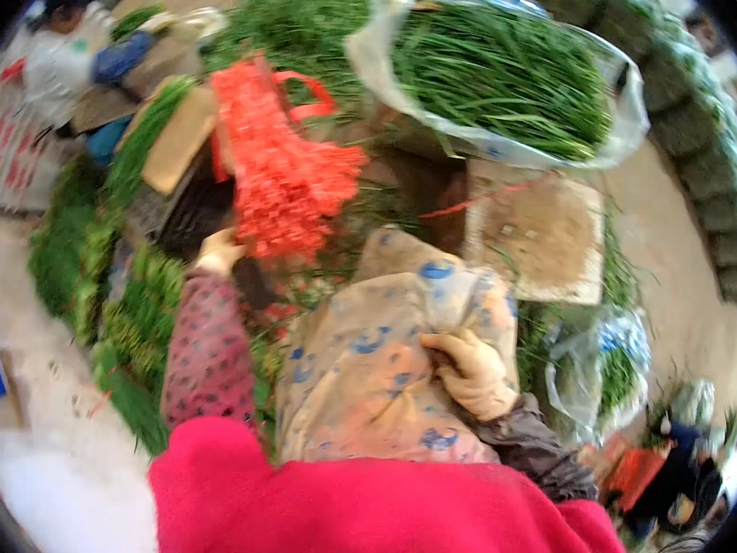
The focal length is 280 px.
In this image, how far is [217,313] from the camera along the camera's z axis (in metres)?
0.333

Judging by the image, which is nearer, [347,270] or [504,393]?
[504,393]

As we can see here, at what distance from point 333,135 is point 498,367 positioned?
0.812 m

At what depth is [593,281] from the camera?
1.881 feet

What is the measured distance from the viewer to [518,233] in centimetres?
57.1

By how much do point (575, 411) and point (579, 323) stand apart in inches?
12.82

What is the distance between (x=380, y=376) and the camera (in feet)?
1.210

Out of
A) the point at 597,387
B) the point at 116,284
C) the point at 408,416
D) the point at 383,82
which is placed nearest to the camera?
the point at 408,416

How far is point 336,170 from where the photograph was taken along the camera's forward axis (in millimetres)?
402

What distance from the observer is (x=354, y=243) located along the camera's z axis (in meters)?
0.822

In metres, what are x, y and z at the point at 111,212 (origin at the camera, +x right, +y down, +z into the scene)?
(-0.838, -0.211, 0.616)

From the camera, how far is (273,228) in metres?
0.424

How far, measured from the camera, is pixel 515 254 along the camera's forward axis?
0.573 m

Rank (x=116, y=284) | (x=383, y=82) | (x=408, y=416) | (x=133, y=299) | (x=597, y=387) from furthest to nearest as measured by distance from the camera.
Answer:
(x=116, y=284), (x=133, y=299), (x=597, y=387), (x=383, y=82), (x=408, y=416)

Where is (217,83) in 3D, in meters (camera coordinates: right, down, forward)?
(-0.315, -0.406, 0.425)

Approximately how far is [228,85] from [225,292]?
41.2 cm

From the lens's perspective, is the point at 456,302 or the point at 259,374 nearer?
the point at 456,302

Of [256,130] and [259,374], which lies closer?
[256,130]

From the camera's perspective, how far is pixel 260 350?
29.89 inches

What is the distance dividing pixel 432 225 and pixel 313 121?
56.7cm

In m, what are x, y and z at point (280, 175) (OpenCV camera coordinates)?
(-0.126, -0.145, 0.372)

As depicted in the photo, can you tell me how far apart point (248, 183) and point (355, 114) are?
62.8cm

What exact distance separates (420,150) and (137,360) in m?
1.134
